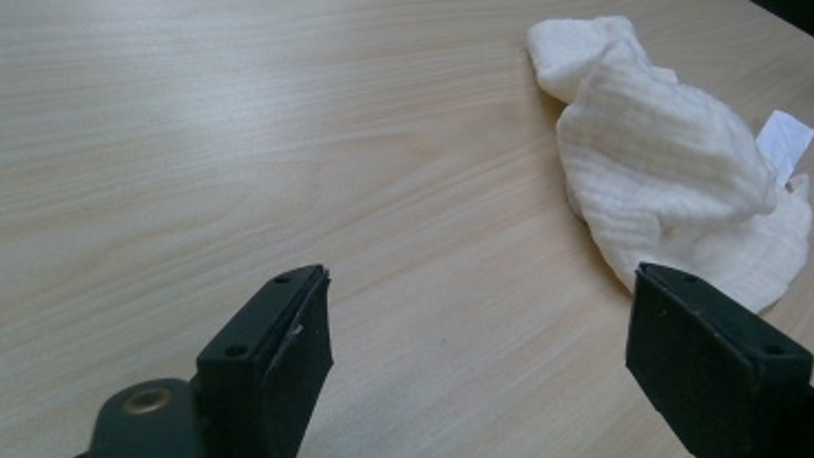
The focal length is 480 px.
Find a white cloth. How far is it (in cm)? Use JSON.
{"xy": [675, 195], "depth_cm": 20.7}
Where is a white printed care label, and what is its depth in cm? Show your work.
Pixel: (784, 140)
Endpoints: (760, 136), (798, 158)
Apparent span = √((798 - 760)² + (158 - 136)²) = 44 px
Real span ≈ 2.7 cm
Depth = focal length · real span / apparent span = 480 · 2.7 / 44 = 29.5 cm
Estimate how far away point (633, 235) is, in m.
0.21
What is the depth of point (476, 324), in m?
0.17
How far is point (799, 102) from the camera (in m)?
0.37
